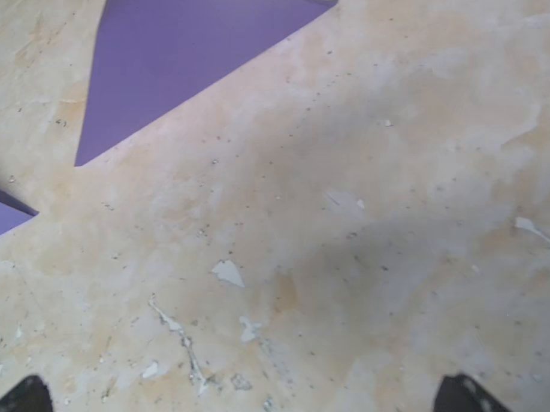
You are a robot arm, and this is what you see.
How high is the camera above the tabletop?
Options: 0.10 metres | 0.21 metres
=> 0.21 metres
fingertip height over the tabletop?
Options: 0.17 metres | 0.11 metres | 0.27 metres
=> 0.11 metres
